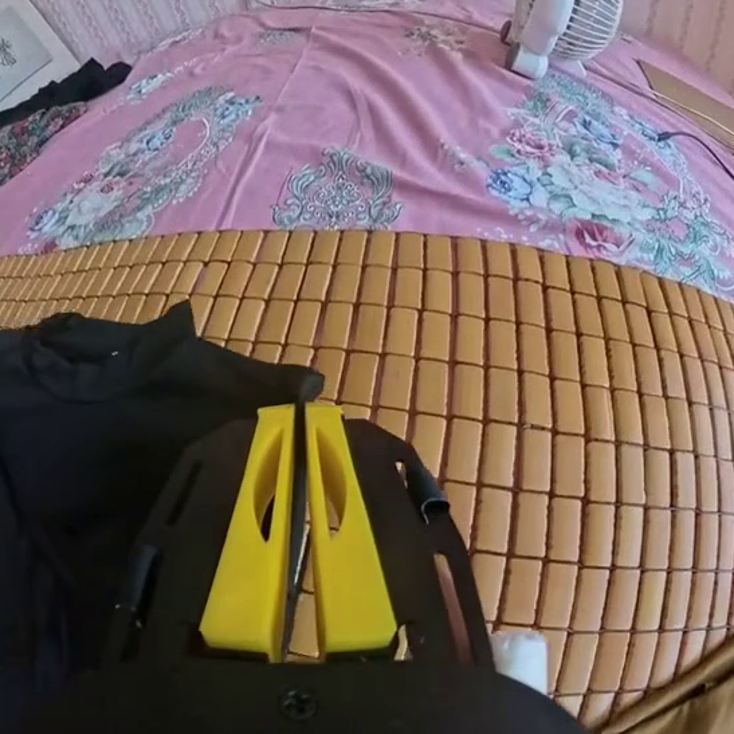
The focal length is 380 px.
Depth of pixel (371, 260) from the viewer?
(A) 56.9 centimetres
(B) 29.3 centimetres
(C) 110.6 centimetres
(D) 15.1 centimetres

(B)

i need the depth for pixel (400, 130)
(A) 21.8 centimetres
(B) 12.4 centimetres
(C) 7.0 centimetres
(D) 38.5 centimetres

(D)

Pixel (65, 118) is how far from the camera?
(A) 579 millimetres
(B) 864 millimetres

(A)

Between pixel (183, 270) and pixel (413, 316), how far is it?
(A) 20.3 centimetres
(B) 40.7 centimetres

(A)

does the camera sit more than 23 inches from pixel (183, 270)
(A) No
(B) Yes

(A)

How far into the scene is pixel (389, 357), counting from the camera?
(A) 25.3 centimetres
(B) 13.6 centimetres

(A)

